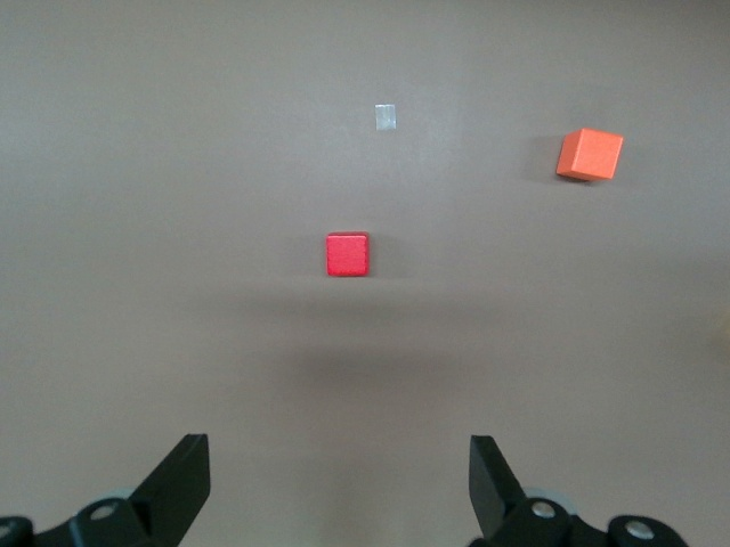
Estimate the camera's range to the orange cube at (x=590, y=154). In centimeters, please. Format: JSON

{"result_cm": 50.4}

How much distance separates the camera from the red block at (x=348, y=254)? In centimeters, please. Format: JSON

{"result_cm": 52.5}

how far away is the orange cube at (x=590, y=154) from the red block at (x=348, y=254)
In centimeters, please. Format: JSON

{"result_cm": 30.1}

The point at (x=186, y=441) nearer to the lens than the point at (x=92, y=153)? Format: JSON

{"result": true}

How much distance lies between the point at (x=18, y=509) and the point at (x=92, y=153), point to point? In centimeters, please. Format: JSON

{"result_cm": 53.8}

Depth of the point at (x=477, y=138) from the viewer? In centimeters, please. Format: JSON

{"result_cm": 54.7}

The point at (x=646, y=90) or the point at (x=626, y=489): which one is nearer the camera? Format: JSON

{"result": "point at (x=646, y=90)"}

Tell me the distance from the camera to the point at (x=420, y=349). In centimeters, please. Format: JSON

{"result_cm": 59.5}

